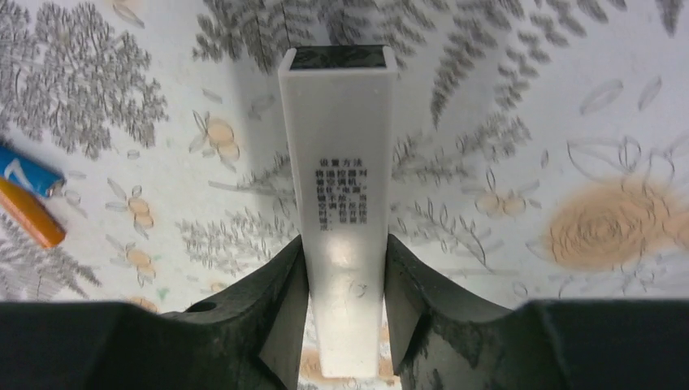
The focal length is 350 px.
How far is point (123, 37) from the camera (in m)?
0.114
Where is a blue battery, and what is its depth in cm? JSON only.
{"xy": [24, 172], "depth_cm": 14.4}
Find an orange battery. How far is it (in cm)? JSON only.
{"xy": [22, 206], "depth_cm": 15.6}
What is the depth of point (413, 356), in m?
0.081
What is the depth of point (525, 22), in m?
0.099
